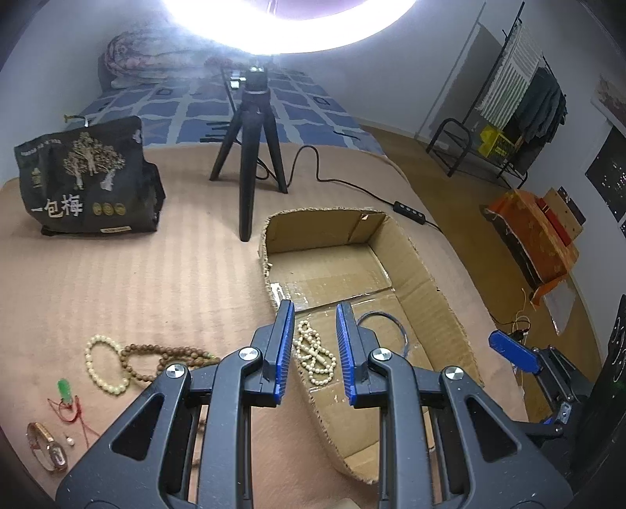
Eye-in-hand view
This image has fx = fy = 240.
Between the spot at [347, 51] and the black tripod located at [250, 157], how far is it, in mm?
1451 millimeters.
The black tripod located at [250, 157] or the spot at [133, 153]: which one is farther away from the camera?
The black tripod located at [250, 157].
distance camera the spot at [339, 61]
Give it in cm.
117.9 centimeters.
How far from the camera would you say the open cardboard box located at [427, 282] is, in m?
0.253 meters.
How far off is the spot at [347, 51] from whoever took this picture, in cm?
112.6 centimeters.
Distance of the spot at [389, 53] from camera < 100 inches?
Yes.
